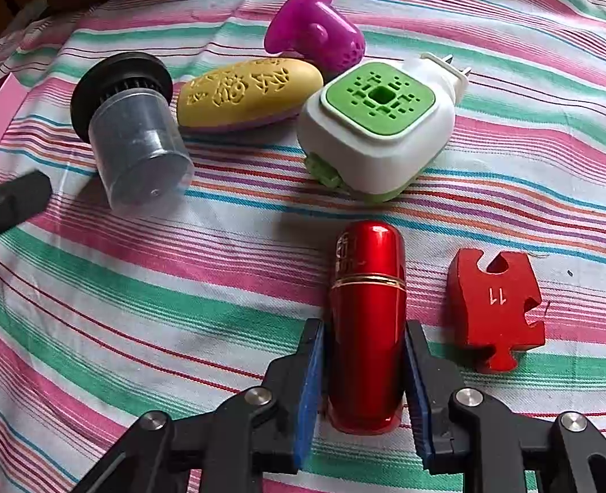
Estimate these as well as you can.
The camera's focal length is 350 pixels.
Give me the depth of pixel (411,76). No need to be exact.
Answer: 0.12 metres or so.
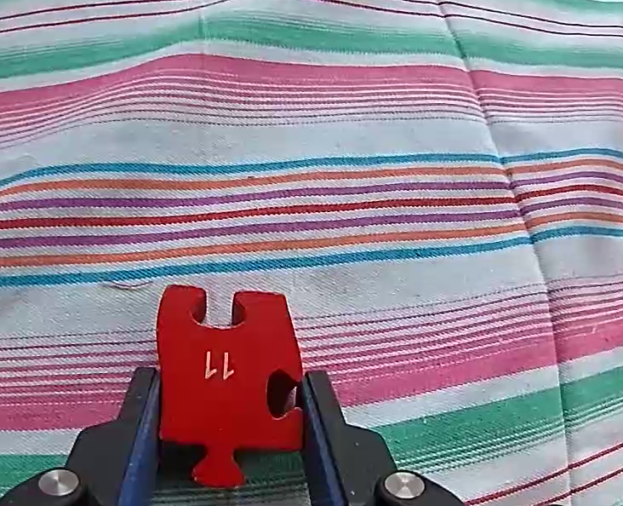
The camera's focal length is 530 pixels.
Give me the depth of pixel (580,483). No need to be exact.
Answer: 0.13 metres or so.
